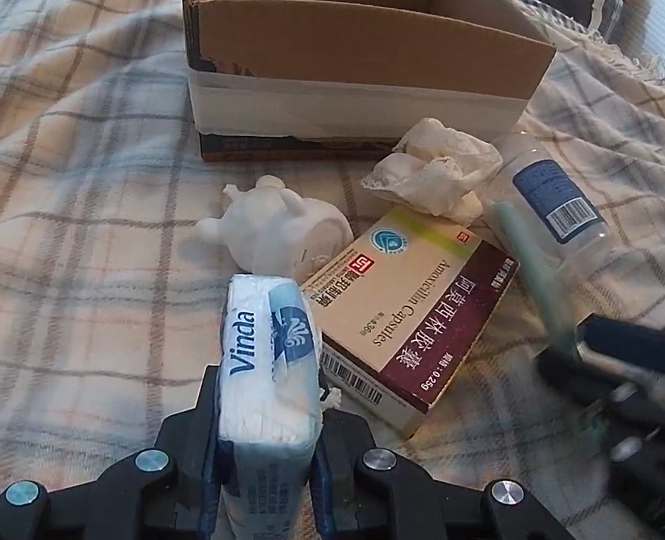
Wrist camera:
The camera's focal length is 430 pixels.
What's the difference between how far the spot at pixel (452, 263) is and how far the spot at pixel (409, 475) is from the camera?
Answer: 12.1 centimetres
Length of the straight line joining the spot at pixel (452, 263) and the spot at pixel (292, 202)?
Answer: 8.0 centimetres
Which is closest to the camera between the spot at pixel (131, 109) and the spot at pixel (336, 437)?
Answer: the spot at pixel (336, 437)
I need to know which is nearer the camera, the spot at pixel (191, 64) or the spot at pixel (80, 21).
Answer: the spot at pixel (191, 64)
Guess how far the spot at pixel (292, 202) is from the lens.
Answer: 17.8 centimetres
